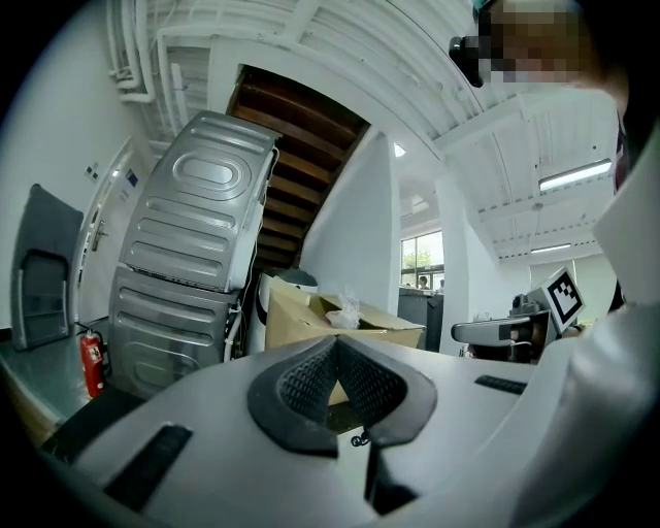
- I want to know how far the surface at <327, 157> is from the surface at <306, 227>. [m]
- 0.90 metres
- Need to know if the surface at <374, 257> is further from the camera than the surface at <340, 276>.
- no
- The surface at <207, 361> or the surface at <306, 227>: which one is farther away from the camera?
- the surface at <306, 227>
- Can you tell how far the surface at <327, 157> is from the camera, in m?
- 1.44 metres
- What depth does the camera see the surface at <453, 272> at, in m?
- 1.28 metres
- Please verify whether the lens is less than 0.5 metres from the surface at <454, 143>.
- no
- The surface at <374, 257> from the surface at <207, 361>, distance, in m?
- 1.06 metres
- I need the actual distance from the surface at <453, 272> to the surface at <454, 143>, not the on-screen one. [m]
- 1.34 metres
